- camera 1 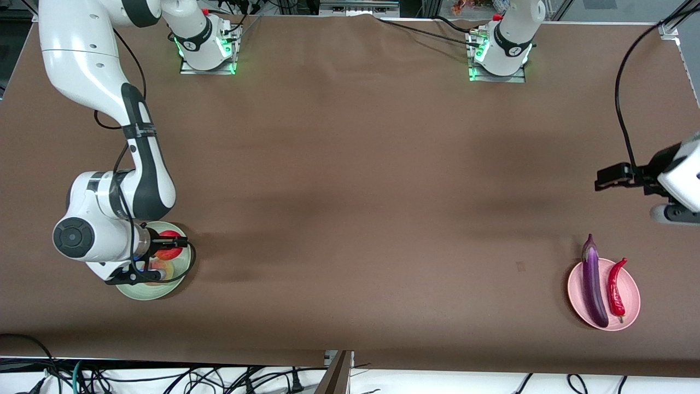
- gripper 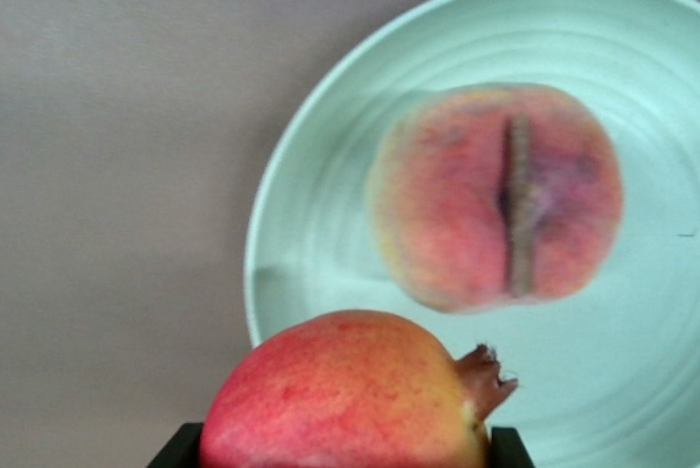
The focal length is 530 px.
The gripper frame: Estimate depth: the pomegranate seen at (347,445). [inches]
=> 4.7
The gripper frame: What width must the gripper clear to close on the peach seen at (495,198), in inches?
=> 2.9
